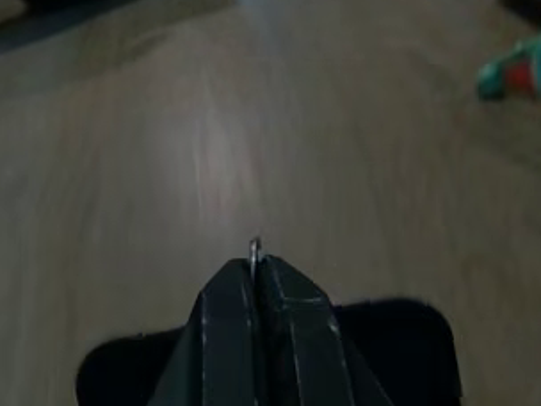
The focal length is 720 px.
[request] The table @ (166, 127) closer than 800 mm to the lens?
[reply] yes
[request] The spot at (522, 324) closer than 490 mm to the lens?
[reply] yes
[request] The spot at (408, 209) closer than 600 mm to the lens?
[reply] yes
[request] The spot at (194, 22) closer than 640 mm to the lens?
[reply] yes
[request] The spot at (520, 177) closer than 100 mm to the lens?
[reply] no
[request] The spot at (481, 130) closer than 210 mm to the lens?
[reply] no
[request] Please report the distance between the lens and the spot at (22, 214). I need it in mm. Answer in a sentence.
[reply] The depth is 311 mm.
